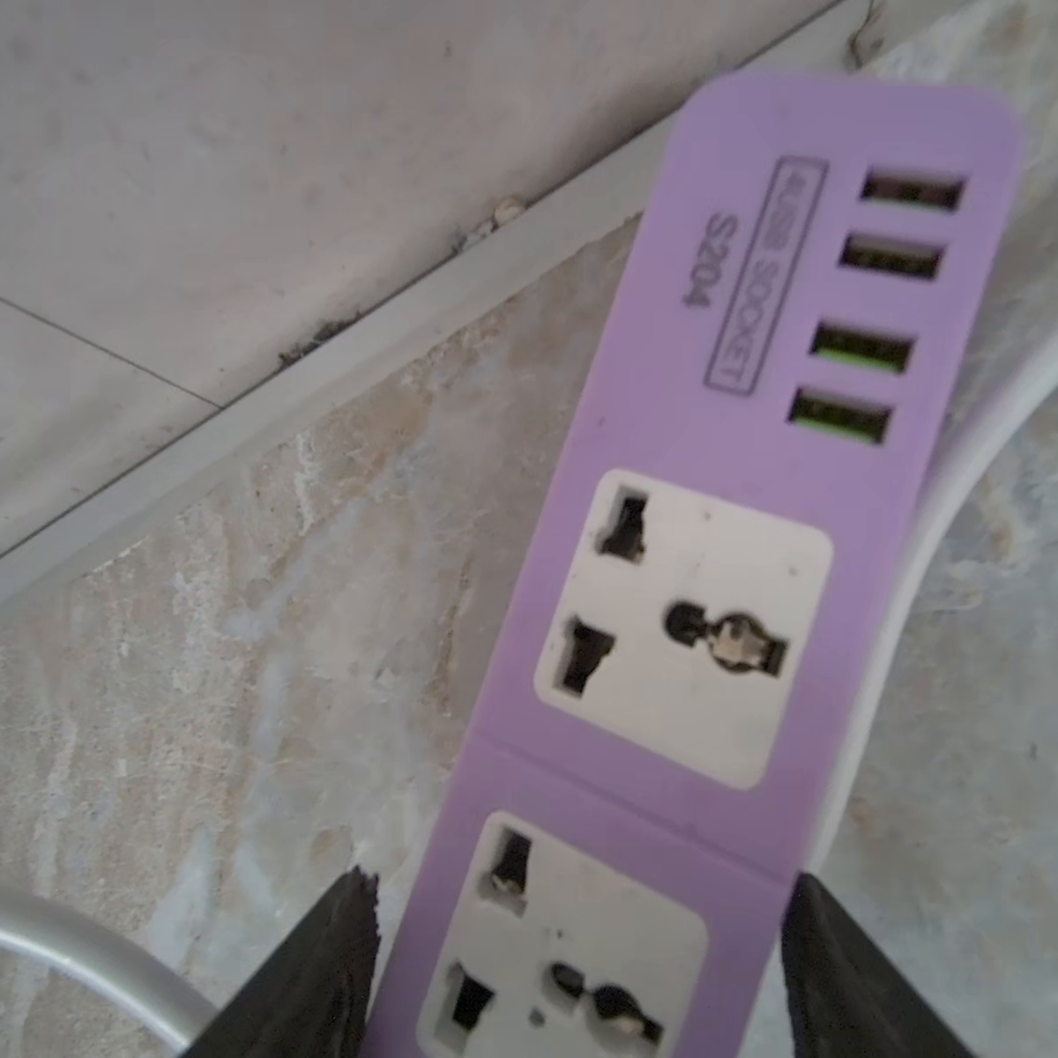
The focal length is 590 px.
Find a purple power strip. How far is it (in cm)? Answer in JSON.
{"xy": [862, 170], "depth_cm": 8.4}
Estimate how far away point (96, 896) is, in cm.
14.8
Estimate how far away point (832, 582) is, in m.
0.079
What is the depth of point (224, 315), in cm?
14.3
